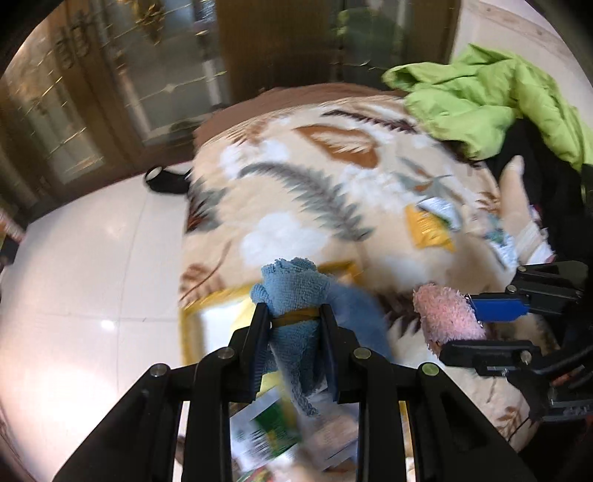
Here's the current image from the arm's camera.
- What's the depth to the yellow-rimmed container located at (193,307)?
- 0.212m or so.
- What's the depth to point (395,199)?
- 0.303m or so.
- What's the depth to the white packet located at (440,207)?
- 0.270m or so.
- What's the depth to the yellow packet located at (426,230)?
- 0.245m or so.
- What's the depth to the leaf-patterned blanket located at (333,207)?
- 0.297m or so.
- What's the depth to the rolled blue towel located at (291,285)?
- 0.113m or so.
